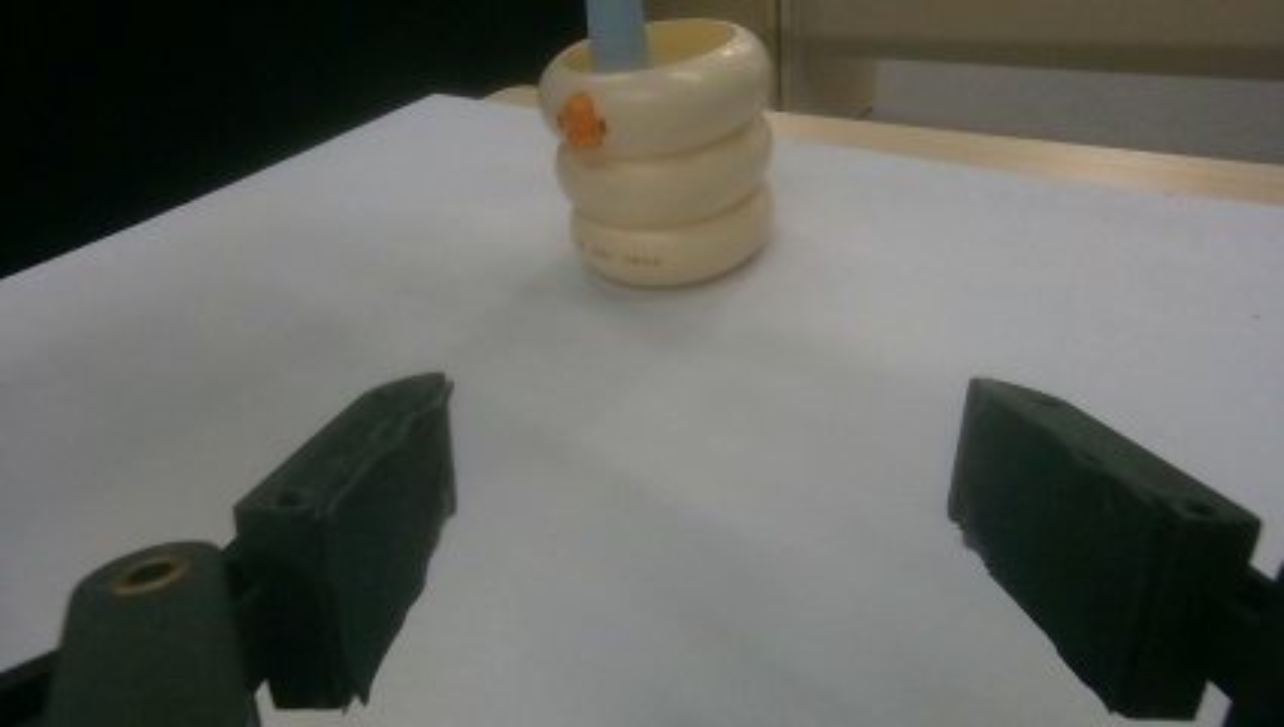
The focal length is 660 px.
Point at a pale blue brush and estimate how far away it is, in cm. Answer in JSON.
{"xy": [625, 53], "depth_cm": 28.0}
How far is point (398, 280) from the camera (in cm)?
36.3
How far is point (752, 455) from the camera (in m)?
0.23
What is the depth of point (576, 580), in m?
0.20
